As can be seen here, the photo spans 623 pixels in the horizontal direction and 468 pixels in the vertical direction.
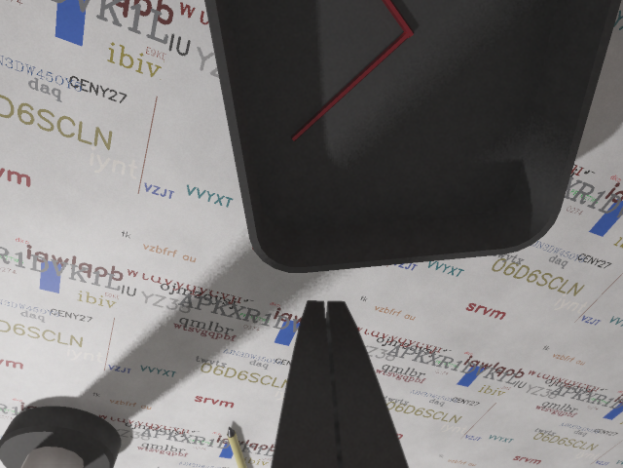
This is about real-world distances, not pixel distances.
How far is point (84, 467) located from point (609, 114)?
0.454 meters

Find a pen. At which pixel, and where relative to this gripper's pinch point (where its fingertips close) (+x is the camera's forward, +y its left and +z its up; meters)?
(236, 448), offset (0.230, 0.071, -0.161)

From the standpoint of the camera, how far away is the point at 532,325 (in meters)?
0.313

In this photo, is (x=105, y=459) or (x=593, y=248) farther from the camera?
(x=105, y=459)

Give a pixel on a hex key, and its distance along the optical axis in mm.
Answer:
(365, 71), 202 mm

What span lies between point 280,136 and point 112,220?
113 mm

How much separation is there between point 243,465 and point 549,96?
37.9 cm

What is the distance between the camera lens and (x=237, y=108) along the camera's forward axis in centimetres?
18.2

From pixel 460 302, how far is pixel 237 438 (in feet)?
0.740

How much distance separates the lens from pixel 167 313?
0.942 ft

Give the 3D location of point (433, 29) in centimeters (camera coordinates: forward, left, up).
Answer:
(19.6, -5.7, 9.6)

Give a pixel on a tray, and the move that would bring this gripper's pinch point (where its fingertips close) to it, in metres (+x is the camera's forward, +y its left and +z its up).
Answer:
(410, 129), offset (0.084, -0.048, 0.083)

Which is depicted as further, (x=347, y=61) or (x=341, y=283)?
(x=341, y=283)

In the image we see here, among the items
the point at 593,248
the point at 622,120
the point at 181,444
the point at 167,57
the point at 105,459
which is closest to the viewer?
the point at 167,57

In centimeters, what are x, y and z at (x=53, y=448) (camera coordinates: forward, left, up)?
(32.9, 20.4, -17.0)

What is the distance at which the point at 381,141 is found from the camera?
0.737 ft

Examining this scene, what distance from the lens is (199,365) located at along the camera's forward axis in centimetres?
31.7

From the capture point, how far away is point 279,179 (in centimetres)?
23.4

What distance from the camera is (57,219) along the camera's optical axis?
243mm

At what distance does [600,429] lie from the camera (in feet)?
1.296
